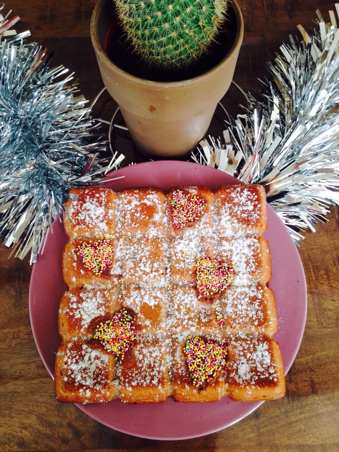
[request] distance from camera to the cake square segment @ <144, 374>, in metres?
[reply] 0.398 metres
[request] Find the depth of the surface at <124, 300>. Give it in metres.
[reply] 0.417 metres
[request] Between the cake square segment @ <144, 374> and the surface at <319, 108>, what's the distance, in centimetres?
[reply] 30.3 centimetres
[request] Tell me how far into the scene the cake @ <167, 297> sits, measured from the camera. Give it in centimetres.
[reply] 42.2 centimetres
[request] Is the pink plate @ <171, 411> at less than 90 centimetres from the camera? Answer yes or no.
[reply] yes
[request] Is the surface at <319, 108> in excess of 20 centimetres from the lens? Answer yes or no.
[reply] yes
